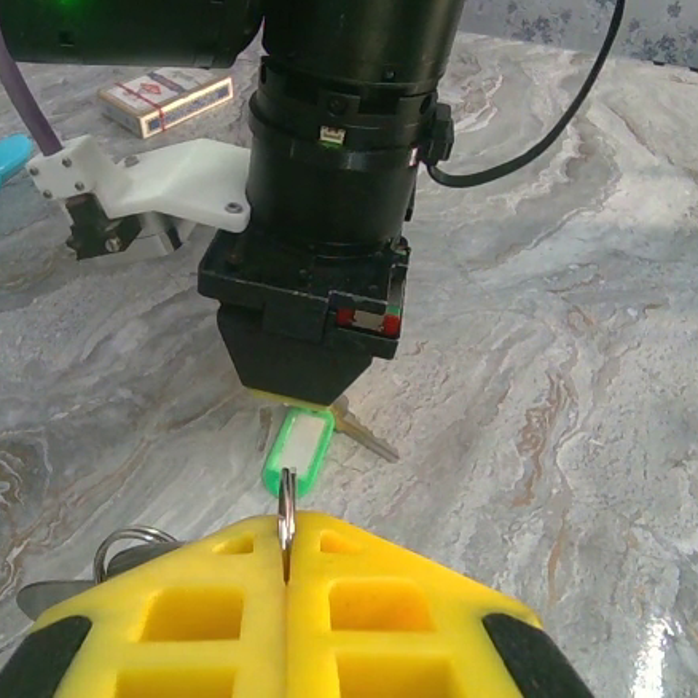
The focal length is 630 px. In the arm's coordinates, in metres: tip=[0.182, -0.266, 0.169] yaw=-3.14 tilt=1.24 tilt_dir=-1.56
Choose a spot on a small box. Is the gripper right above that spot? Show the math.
Small box: pixel (161, 99)
Going straight down, the gripper lands: below the image
Gap right in the image ≈ -0.094 m
Gap up in the image ≈ 0.405 m
Image right, in the arm's axes = (cos(yaw), sin(yaw)) = (cos(-3.14), sin(-3.14)) = (-1.000, -0.002)
Image up, in the arm's axes = (-sin(yaw), cos(yaw)) = (0.002, -1.000)
Move = gap right × image right + gap up × image up = -0.094 × (-1.000, -0.002) + 0.405 × (0.002, -1.000) = (0.095, -0.405) m
New position = tip + move = (0.182, -0.266) + (0.095, -0.405) = (0.277, -0.671) m
Length of the move = √(0.095² + (-0.405)²) = 0.416 m
Lined up (within 0.02 m)? 0.416 ≥ 0.02, so no
